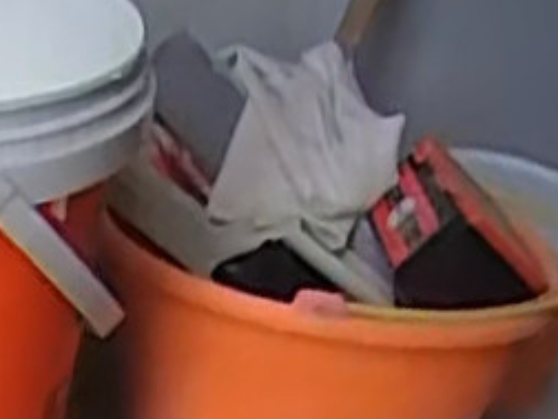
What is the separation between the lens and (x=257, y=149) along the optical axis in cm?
99.4

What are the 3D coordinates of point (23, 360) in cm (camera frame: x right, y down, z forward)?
(-11.3, 6.7, 64.0)

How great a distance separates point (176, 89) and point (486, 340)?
0.28m

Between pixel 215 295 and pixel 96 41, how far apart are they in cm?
31.1

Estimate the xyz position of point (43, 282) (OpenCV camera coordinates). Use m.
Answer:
(-0.102, 0.032, 0.625)

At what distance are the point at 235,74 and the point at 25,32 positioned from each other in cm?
14.9

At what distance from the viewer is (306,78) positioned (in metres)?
0.97

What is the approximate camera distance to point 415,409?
3.046 feet

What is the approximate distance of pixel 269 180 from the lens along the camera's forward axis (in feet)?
3.32

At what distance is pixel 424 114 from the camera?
4.243 feet

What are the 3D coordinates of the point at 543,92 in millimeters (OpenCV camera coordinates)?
(247, -110, 1398)

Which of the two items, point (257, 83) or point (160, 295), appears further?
point (257, 83)

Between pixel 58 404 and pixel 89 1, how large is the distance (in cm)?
39.0

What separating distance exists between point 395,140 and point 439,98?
0.912 feet

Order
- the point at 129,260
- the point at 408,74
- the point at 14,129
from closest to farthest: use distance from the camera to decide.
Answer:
the point at 14,129
the point at 129,260
the point at 408,74

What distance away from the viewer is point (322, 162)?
1.01 metres

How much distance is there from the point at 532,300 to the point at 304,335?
0.486ft

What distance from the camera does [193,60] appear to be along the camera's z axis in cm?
100.8

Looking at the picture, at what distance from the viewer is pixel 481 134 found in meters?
1.37

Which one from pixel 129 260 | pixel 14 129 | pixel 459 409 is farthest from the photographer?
pixel 459 409

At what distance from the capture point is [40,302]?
2.071ft

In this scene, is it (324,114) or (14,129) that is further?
(324,114)
